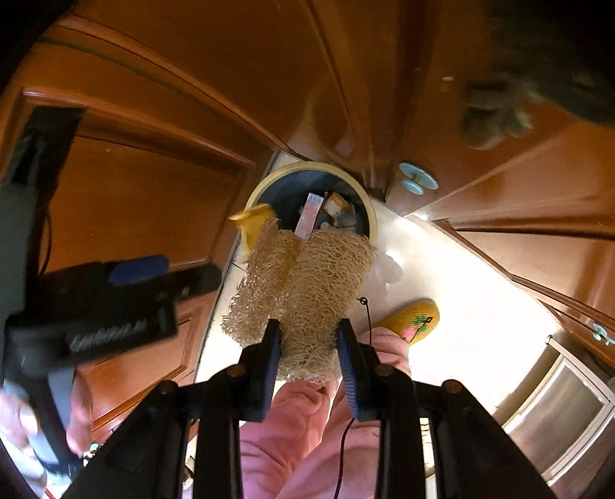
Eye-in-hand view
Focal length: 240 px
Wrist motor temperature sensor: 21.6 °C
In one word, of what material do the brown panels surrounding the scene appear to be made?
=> Wood
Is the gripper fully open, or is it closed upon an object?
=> The gripper is closed upon a tan, fibrous object.
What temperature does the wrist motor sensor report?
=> The wrist motor sensor reports 21.6 °C.
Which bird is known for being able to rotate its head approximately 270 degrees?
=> The owl
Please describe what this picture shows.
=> A black gripper holds a tan, fibrous, mesh-like object above a round bin containing a few items, with wooden panels around it and a person in pink trousers standing below.
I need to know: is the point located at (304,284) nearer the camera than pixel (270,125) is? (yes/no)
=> yes
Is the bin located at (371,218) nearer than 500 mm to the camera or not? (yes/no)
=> yes
